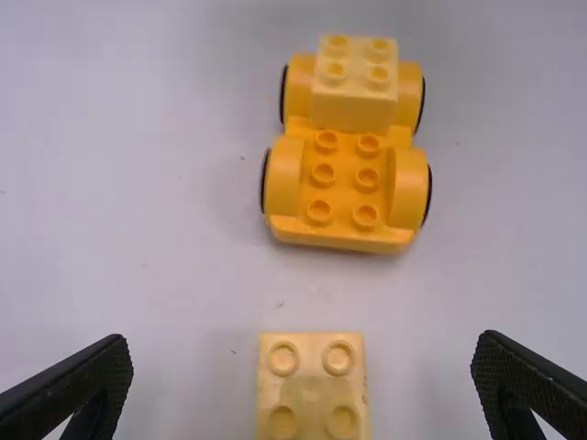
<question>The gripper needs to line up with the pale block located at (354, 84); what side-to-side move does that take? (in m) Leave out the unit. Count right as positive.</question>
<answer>+0.019</answer>
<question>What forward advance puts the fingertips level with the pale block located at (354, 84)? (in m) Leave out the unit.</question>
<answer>0.072</answer>
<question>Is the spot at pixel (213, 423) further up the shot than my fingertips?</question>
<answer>no</answer>
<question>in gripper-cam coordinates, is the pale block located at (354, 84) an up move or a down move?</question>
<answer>up</answer>
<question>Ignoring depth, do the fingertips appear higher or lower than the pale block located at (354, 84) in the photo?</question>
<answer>lower</answer>
